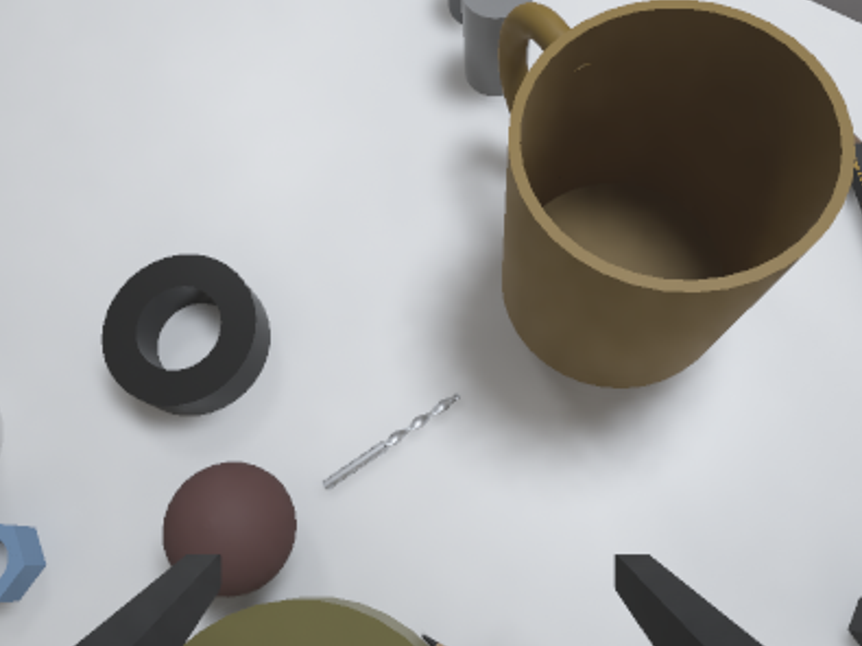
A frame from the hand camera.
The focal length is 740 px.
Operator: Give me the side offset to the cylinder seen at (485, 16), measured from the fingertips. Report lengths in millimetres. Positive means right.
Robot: +25
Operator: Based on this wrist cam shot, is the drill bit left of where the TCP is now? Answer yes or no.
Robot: yes
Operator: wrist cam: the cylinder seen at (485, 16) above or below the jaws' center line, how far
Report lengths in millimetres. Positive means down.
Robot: -162
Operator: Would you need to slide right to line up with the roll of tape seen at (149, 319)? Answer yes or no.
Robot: no
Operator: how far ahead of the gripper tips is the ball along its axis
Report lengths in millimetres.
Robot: 64
